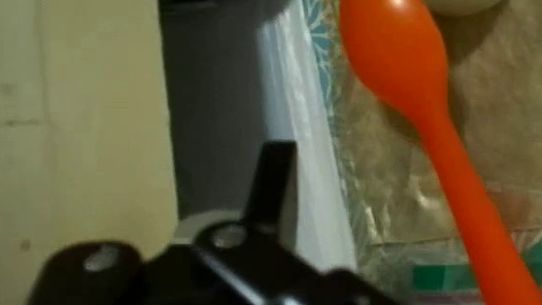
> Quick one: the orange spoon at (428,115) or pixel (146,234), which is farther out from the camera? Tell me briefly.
Looks like the orange spoon at (428,115).
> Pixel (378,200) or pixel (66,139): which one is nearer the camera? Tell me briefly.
Pixel (66,139).
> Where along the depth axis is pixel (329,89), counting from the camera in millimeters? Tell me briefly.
Around 277mm.
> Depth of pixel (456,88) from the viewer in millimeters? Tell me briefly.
250mm, roughly.
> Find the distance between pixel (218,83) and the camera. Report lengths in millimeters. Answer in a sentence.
It's 303mm away.
